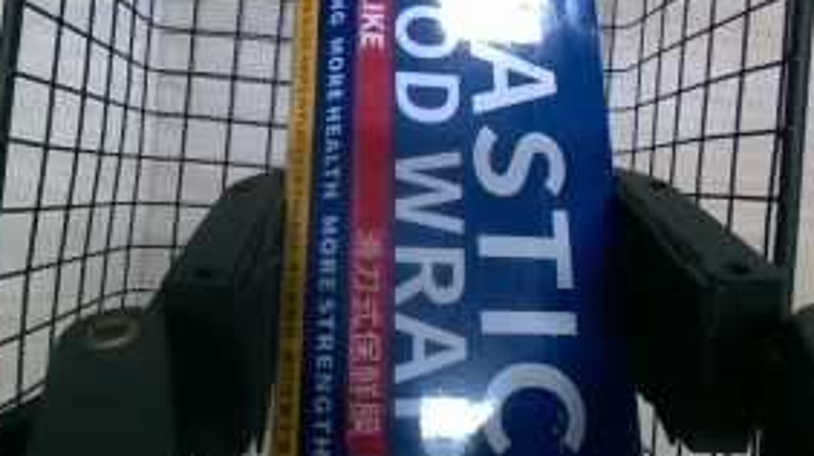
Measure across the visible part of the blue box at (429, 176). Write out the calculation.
Real size ≈ 3.9 cm
Edge pixels: (310, 176), (613, 176)
Size in the image = 613 − 310 = 303 px
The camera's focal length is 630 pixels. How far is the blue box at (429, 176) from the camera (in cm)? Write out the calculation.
Distance from the camera = focal length × real size / size in the image = 630 × 3.9 / 303 = 8.1 cm
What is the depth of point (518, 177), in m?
0.079
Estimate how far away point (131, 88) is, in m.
0.188
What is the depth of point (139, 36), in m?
0.188
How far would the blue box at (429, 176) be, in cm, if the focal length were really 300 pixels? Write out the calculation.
Distance from the camera = focal length × real size / size in the image = 300 × 3.9 / 303 = 3.9 cm
